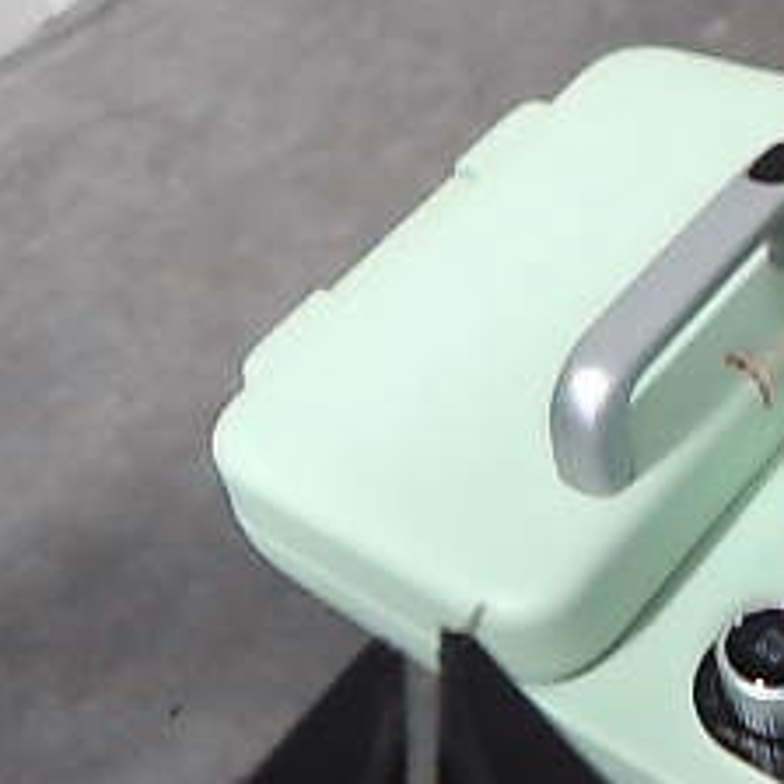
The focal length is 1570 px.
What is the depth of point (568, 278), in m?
0.54
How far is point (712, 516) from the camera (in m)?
0.49
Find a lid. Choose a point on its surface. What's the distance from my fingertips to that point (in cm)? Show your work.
Where the fingertips would meet: at (426, 692), depth ≈ 12.3 cm
Lid: at (390, 439), depth ≈ 51.6 cm
Ahead = object depth - fingertip depth = 51.6 - 12.3 = 39.3 cm
Right of the fingertips ≈ -0.9 cm
Down from the fingertips ≈ 1.2 cm
Straight-line distance = √(ahead² + right² + down²) = √(39.3² + (-0.9)² + 1.2²) = 39.3 cm
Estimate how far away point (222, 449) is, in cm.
54.2
